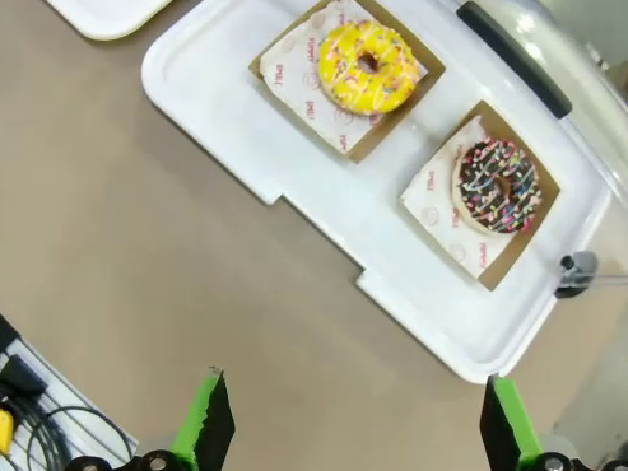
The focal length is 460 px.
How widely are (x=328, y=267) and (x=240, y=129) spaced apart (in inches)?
5.86

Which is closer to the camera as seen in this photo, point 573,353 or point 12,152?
point 12,152

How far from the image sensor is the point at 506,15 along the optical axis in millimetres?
254

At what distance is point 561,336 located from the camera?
1.536 ft

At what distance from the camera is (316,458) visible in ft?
1.328

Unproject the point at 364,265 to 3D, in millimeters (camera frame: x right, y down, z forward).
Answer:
(45, 26, 402)

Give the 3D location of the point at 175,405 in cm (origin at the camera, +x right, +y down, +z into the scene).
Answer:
(-12.6, 15.1, 38.2)

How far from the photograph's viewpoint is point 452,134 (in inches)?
16.98

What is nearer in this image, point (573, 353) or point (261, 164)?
point (261, 164)

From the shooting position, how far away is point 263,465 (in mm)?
394

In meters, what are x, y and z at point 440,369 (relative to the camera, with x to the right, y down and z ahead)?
(0.126, 0.134, 0.436)

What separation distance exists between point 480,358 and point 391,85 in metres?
0.278

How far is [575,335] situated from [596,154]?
0.291 metres

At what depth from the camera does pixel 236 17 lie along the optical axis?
0.410 m

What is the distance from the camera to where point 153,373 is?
381mm

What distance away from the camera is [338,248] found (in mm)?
422

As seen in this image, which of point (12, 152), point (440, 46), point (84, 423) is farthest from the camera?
point (84, 423)

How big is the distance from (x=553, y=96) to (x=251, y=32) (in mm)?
286

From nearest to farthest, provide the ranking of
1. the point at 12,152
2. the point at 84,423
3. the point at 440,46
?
1. the point at 12,152
2. the point at 440,46
3. the point at 84,423

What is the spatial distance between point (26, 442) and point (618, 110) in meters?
0.711

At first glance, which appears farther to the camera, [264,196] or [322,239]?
[322,239]

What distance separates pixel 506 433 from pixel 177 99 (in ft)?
1.190

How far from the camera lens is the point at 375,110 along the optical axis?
406 millimetres
